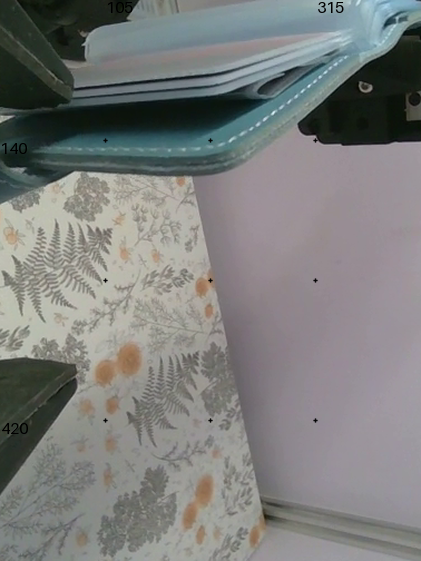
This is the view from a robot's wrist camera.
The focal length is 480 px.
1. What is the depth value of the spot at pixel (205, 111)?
Approximately 0.088m.
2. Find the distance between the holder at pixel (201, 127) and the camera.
It's roughly 0.084m from the lens.
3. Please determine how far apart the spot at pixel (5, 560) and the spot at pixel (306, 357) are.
Approximately 0.455m.
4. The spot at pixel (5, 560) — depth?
Roughly 0.468m from the viewpoint.
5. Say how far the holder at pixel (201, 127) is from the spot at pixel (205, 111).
It's about 0.005m.
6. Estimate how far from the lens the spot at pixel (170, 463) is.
Roughly 0.654m from the viewpoint.
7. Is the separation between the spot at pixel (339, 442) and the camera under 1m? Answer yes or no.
Yes
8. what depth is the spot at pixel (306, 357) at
The spot at pixel (306, 357) sits about 0.743m away.
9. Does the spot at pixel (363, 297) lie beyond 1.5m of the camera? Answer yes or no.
No
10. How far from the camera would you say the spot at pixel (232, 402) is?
Depth: 0.774m.
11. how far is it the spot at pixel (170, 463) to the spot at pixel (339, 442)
Just about 0.265m.
